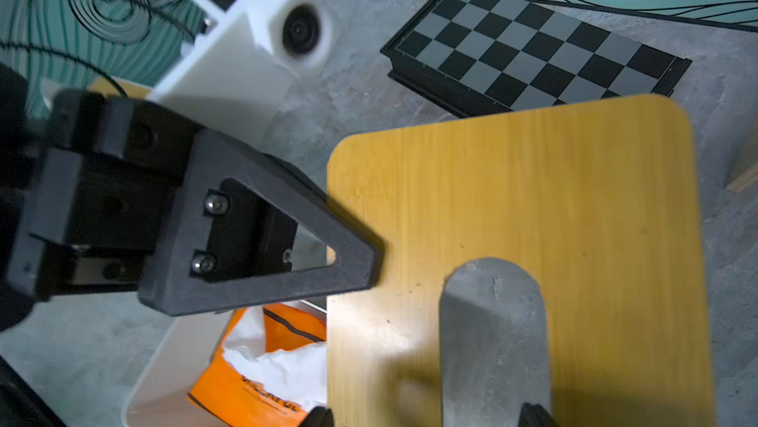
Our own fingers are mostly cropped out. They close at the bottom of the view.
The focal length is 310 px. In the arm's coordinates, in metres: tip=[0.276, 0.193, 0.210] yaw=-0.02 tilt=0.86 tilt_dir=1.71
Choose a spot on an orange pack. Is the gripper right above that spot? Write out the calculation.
Orange pack: at (266, 416)
Where the gripper would land: (431, 417)
Gap right in the image ≈ -0.138 m
Gap up in the image ≈ -0.013 m
Image right, in the arm's axes = (cos(yaw), sin(yaw)) = (cos(-0.02), sin(-0.02)) = (1.000, -0.020)
Image up, in the arm's axes = (-sin(yaw), cos(yaw)) = (0.020, 1.000)
Move = gap right × image right + gap up × image up = -0.138 × (1.000, -0.020) + (-0.013) × (0.020, 1.000) = (-0.138, -0.010) m
Target = tip + move = (0.276, 0.193) + (-0.138, -0.010) = (0.138, 0.183) m
Distance to move = √((-0.138)² + (-0.010)²) = 0.138 m
Lined up (within 0.02 m)? 0.138 ≥ 0.02, so no
